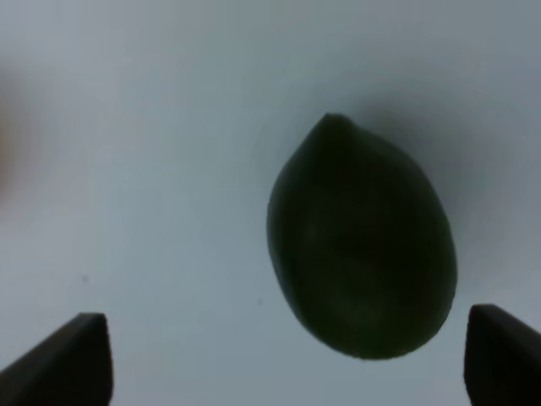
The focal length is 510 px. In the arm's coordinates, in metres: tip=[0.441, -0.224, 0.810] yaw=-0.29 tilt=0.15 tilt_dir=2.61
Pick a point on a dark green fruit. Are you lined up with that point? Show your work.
Dark green fruit: at (361, 249)
Going straight down, the gripper lands at: (300, 265)
Error right in the image ≈ 0.018 m
Error up in the image ≈ 0.007 m
Image right, in the arm's axes = (cos(yaw), sin(yaw)) = (cos(-0.29), sin(-0.29)) = (0.958, -0.286)
Image up, in the arm's axes = (-sin(yaw), cos(yaw)) = (0.286, 0.958)
Move = error right * image right + error up * image up = 0.018 * (0.958, -0.286) + 0.007 * (0.286, 0.958) = (0.019, 0.002) m
Goal = tip + move = (0.441, -0.224) + (0.019, 0.002) = (0.460, -0.222) m
Length of the move = sqrt(0.019^2 + 0.002^2) = 0.019 m
Lined up (within 0.02 m)? 0.019 < 0.02, so yes
